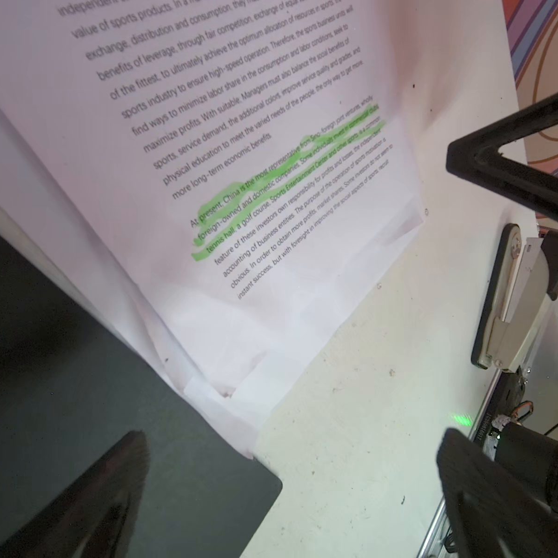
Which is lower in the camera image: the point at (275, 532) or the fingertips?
In the camera image, the point at (275, 532) appears lower than the fingertips.

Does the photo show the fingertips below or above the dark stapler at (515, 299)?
In the photo, the fingertips are below the dark stapler at (515, 299).

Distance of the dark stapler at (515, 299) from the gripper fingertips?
Close to 341 millimeters.

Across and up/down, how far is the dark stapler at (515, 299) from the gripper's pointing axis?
The gripper should go 246 millimeters to the right and 83 millimeters down.

